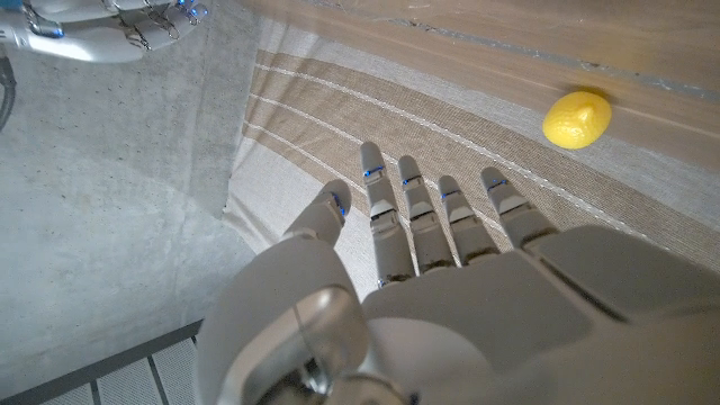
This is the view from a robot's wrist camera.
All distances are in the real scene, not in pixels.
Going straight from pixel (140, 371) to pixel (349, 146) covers 139.1 centimeters.
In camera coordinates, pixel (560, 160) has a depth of 44.2 centimeters.
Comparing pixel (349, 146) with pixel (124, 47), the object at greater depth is pixel (349, 146).
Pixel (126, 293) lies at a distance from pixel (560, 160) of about 159.1 centimeters.
